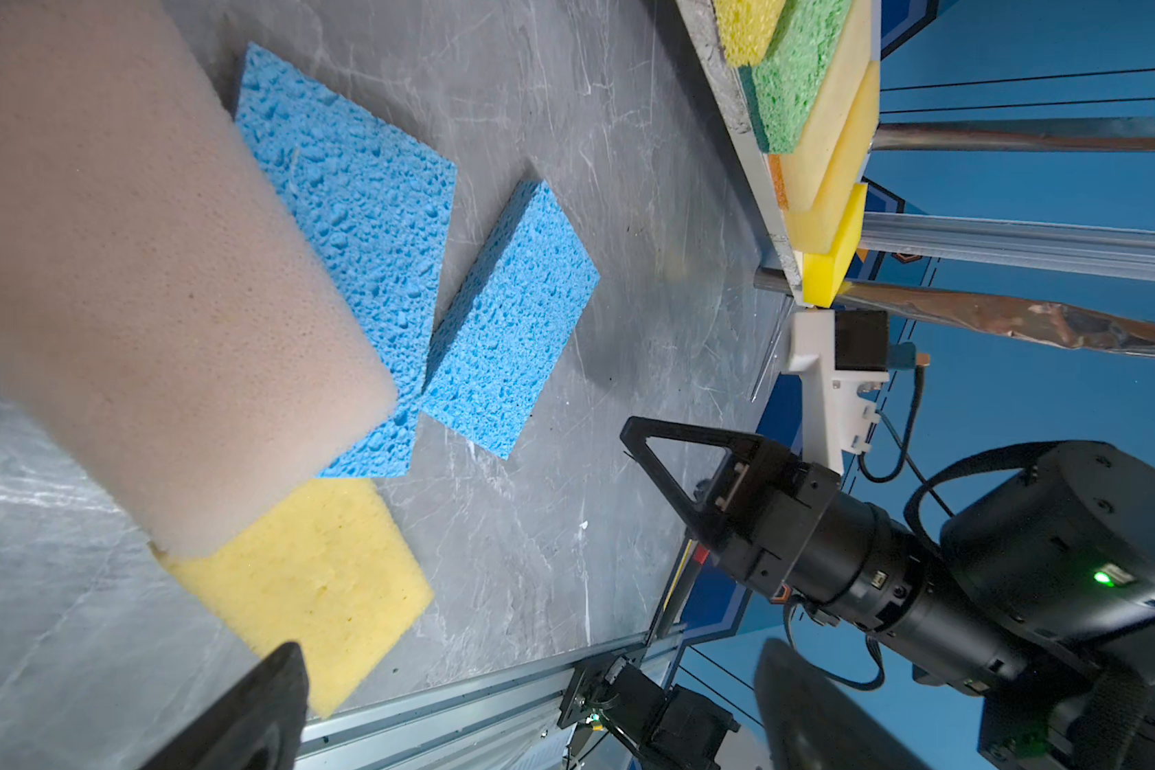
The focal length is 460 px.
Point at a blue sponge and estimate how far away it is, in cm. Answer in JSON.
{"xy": [510, 321], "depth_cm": 23.9}
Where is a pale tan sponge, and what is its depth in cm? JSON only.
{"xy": [103, 253], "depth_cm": 10.1}
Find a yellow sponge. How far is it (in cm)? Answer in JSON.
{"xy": [318, 579], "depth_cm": 19.1}
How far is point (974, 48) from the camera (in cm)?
52.3
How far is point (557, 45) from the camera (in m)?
0.23
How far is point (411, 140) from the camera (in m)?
0.17
